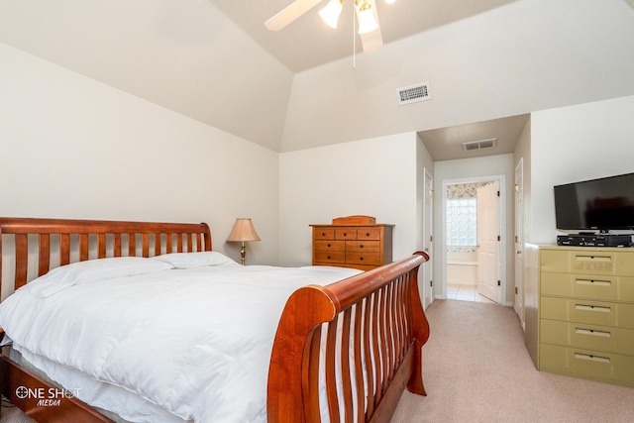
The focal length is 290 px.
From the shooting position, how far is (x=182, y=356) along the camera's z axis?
1.04 metres

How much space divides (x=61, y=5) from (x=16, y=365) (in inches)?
90.9

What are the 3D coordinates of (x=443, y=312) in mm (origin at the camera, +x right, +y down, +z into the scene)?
(1800, 1440, 4184)

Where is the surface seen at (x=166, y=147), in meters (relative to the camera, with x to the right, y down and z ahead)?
(-1.54, -0.66, 3.01)

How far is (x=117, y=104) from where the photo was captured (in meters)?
2.60

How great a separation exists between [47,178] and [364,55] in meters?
3.01

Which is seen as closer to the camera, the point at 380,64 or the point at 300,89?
the point at 380,64

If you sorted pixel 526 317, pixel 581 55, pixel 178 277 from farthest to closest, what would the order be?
pixel 526 317 → pixel 581 55 → pixel 178 277

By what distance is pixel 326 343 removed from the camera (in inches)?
37.5

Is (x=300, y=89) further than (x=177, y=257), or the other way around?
(x=300, y=89)

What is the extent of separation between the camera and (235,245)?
381cm

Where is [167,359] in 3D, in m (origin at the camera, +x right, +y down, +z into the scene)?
(-0.54, 0.53, 1.06)

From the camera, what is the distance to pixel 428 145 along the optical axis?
14.0ft

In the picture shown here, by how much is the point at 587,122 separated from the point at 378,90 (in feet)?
6.76

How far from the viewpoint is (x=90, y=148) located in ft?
7.97

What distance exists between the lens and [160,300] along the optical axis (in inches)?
53.0

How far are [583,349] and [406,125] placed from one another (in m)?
2.74

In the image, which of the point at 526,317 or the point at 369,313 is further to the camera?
the point at 526,317

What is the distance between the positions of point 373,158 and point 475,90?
137 cm

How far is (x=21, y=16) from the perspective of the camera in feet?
6.36

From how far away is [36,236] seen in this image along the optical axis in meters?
2.13

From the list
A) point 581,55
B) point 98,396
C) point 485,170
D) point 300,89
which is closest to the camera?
point 98,396

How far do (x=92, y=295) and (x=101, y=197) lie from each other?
1.31 metres
